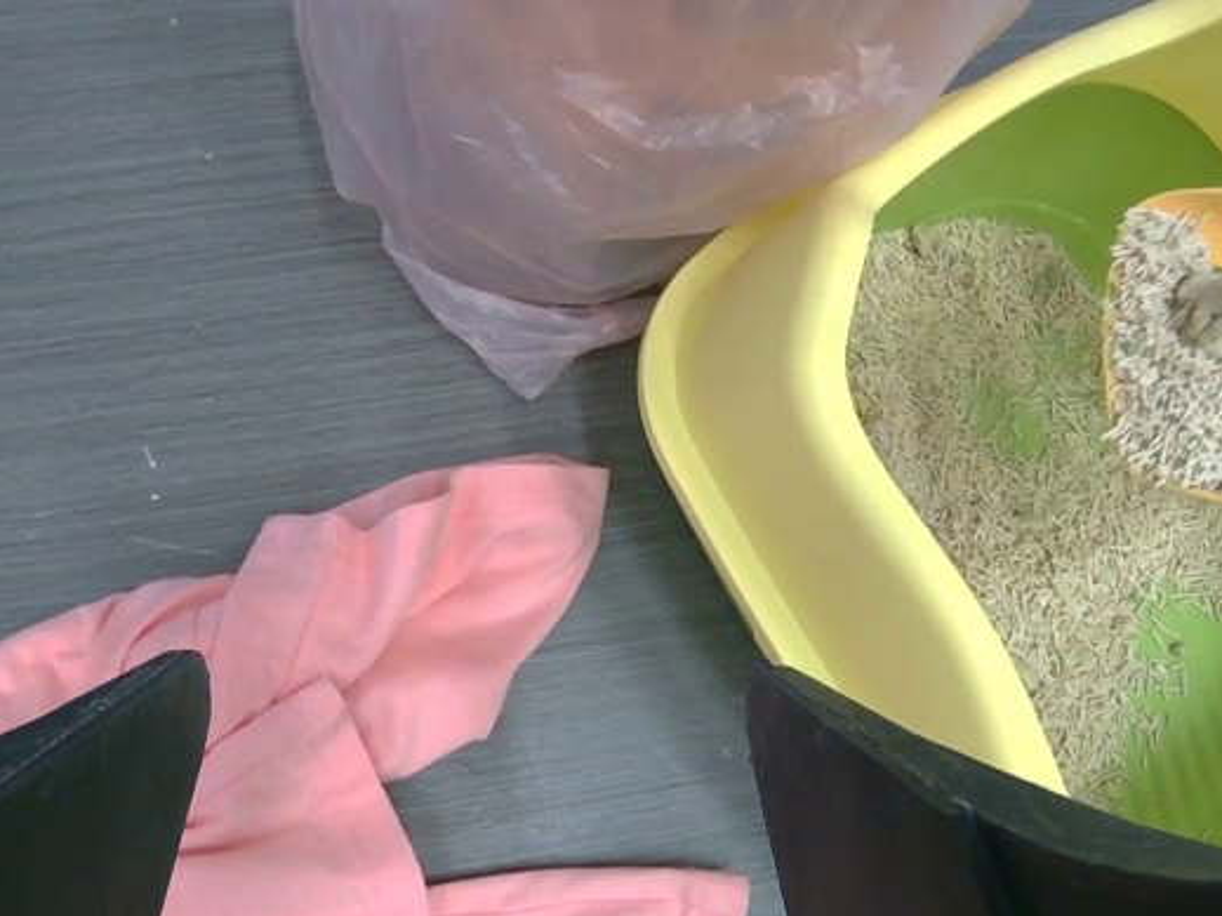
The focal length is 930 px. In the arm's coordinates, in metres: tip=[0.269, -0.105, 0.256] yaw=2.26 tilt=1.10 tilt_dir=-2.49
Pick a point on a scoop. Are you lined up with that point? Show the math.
Scoop: at (1206, 300)
Spot straight below the gripper: (435, 732)
Gap right in the image ≈ 0.233 m
Gap up in the image ≈ 0.130 m
Image right, in the arm's axes = (cos(yaw), sin(yaw)) = (cos(2.26), sin(2.26)) = (-0.636, 0.772)
Image up, in the arm's axes = (-sin(yaw), cos(yaw)) = (-0.772, -0.636)
Move = gap right · image right + gap up · image up = 0.233 · (-0.636, 0.772) + 0.130 · (-0.772, -0.636) = (-0.249, 0.097) m
New position = tip + move = (0.269, -0.105) + (-0.249, 0.097) = (0.020, -0.008) m
Length of the move = √((-0.249)² + 0.097²) = 0.267 m
Lined up (within 0.02 m)? 0.267 ≥ 0.02, so no
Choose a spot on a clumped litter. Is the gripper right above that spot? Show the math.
Clumped litter: at (975, 377)
Spot straight below the gripper: (435, 732)
Gap right in the image ≈ 0.242 m
Gap up in the image ≈ 0.163 m
Image right, in the arm's axes = (cos(yaw), sin(yaw)) = (cos(2.26), sin(2.26)) = (-0.636, 0.772)
Image up, in the arm's axes = (-sin(yaw), cos(yaw)) = (-0.772, -0.636)
Move = gap right · image right + gap up · image up = 0.242 · (-0.636, 0.772) + 0.163 · (-0.772, -0.636) = (-0.280, 0.083) m
New position = tip + move = (0.269, -0.105) + (-0.280, 0.083) = (-0.011, -0.022) m
Length of the move = √((-0.280)² + 0.083²) = 0.292 m
Lined up (within 0.02 m)? 0.292 ≥ 0.02, so no
